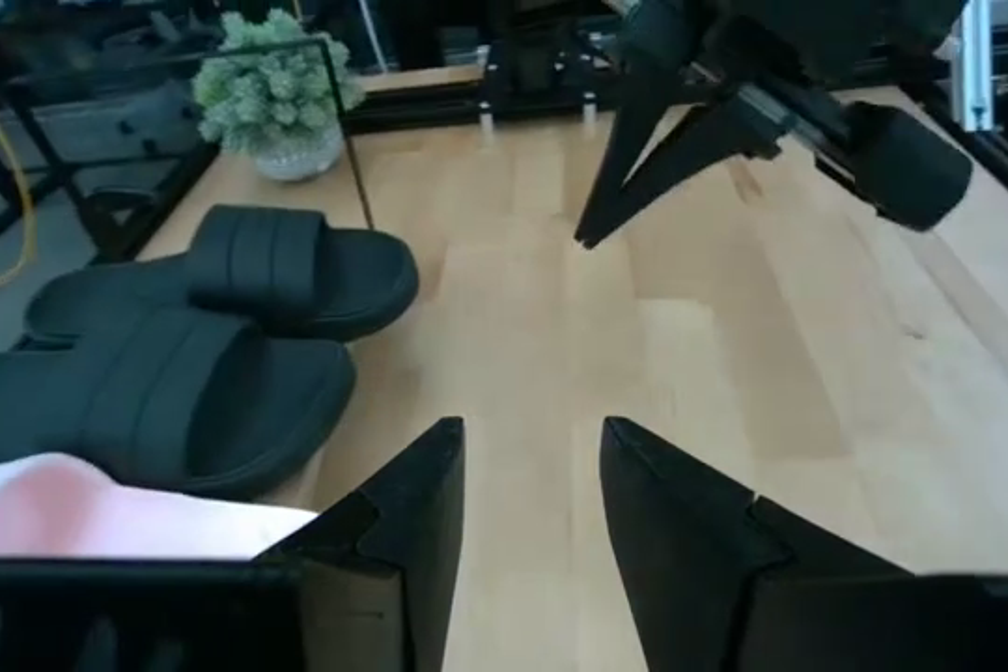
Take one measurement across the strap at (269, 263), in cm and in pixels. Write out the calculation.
Actual span ≈ 6.7 cm
Opposite edges: (190, 251), (313, 270)
Span in pixels = √((313 − 190)² + (270 − 251)²) = 124 px
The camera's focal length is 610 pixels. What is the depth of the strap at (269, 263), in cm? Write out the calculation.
Depth = focal length × actual span ÷ span in pixels = 610 × 6.7 ÷ 124 = 33.0 cm
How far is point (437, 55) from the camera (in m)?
0.94
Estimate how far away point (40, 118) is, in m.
3.52
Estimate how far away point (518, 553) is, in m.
0.29
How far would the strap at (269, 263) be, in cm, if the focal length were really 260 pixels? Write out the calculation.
Depth = focal length × actual span ÷ span in pixels = 260 × 6.7 ÷ 124 = 14.0 cm
